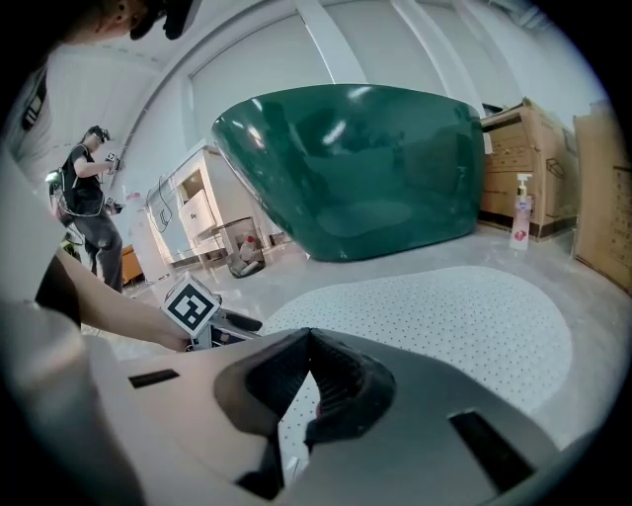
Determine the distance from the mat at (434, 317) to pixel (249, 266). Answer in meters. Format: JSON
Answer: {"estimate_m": 0.721}
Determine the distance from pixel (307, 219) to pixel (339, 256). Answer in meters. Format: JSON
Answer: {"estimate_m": 0.177}
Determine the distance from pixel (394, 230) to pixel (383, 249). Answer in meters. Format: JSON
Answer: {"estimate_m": 0.077}
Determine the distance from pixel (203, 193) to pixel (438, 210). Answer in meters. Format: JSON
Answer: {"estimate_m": 1.102}
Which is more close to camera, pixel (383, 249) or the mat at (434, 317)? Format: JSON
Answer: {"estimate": "mat at (434, 317)"}
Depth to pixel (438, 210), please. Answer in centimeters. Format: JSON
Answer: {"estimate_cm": 41.8}
